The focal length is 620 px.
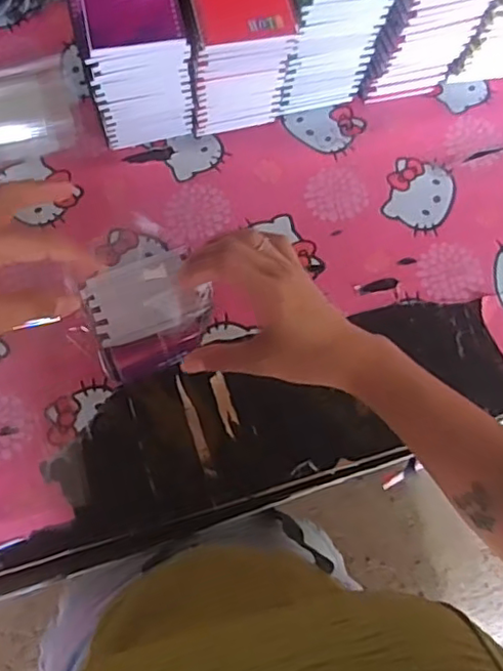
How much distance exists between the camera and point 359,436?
58.1 cm

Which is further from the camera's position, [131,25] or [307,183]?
[307,183]

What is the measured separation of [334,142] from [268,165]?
0.257 ft

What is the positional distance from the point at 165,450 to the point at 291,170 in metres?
0.32

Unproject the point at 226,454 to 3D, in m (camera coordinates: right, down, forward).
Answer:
(-0.024, 0.107, 0.572)

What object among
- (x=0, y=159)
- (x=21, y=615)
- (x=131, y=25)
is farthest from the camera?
(x=21, y=615)

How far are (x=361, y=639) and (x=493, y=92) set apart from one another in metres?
0.65

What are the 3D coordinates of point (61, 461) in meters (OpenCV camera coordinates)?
(-0.171, 0.112, 0.547)

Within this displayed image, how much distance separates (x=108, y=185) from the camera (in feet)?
2.07

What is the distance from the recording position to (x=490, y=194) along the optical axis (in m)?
0.69

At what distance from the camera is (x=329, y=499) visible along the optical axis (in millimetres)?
1483

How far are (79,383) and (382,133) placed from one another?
1.390 feet

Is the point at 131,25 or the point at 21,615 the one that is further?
the point at 21,615

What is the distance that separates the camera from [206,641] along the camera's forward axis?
283 mm

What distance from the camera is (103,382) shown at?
57.4 centimetres

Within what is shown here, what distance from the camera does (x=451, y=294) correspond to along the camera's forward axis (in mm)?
644

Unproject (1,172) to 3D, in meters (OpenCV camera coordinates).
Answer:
(-0.264, -0.172, 0.619)

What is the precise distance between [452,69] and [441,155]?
95mm

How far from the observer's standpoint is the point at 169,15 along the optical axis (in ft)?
1.67

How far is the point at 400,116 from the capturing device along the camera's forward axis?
69.8 centimetres

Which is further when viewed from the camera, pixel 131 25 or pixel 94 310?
pixel 131 25

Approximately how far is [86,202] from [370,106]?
334 mm

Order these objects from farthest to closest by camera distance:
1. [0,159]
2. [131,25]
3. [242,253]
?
[0,159], [131,25], [242,253]
